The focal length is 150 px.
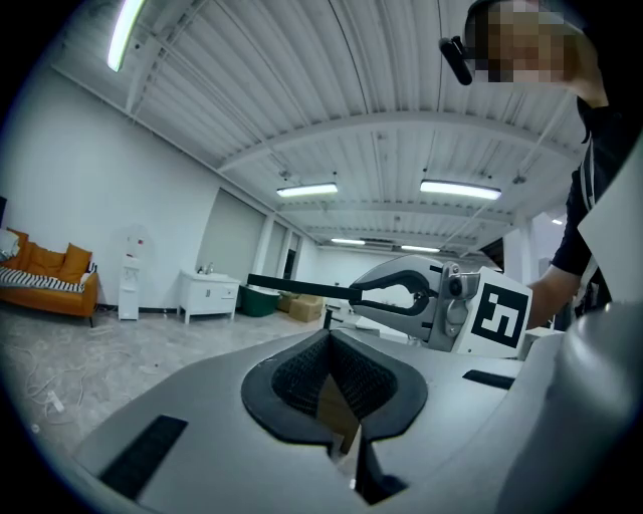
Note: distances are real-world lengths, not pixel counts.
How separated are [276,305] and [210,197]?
3.003 meters

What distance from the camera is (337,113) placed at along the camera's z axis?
4.317 ft

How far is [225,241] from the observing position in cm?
296.1

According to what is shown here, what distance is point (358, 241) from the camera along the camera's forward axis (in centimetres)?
495.1

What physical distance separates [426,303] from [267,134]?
248.7cm

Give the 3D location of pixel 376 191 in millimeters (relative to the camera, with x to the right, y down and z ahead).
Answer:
(986, -1213, 2680)

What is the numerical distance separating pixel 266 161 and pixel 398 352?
2.929m

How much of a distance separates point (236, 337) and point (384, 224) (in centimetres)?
428.0

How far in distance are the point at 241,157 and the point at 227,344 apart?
9.274 ft

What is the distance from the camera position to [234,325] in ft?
7.776

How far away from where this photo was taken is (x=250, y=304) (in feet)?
9.999

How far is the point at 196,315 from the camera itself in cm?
218.1

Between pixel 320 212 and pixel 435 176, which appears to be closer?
pixel 435 176

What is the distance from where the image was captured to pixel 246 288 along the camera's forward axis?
3.044 m

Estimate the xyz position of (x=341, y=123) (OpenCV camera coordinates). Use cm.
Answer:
(18.1, -142.9, 134.1)

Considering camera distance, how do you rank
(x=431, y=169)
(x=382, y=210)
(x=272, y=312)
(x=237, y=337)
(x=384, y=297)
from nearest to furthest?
(x=431, y=169) → (x=237, y=337) → (x=382, y=210) → (x=272, y=312) → (x=384, y=297)

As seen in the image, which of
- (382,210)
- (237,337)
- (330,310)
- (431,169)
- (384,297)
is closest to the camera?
(330,310)

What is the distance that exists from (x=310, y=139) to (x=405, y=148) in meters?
1.196

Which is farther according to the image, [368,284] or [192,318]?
[192,318]

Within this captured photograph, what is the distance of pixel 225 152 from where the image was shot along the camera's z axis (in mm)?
2062

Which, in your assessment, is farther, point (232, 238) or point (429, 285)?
point (232, 238)

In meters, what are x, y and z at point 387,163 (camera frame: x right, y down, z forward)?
(0.912, -1.334, 1.911)

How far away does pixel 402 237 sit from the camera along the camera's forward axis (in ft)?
14.051
